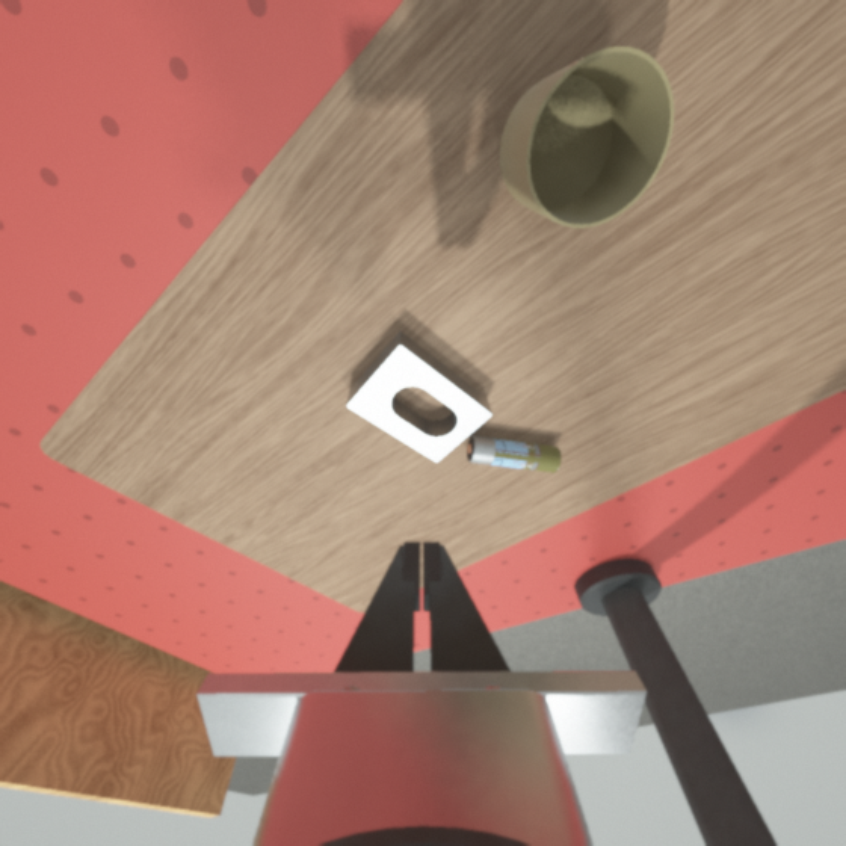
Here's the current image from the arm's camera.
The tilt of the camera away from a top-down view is 37 degrees.
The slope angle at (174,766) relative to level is 90 degrees.
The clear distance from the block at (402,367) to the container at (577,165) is 9 cm.
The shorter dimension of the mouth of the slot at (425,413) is 3 cm.
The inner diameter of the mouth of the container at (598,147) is 5 cm.
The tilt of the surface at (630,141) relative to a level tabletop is 89 degrees.
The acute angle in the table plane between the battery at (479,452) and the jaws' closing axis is 11 degrees.
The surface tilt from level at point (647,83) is 90 degrees.
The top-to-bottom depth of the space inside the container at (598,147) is 5 cm.
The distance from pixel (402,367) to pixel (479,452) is 9 cm.
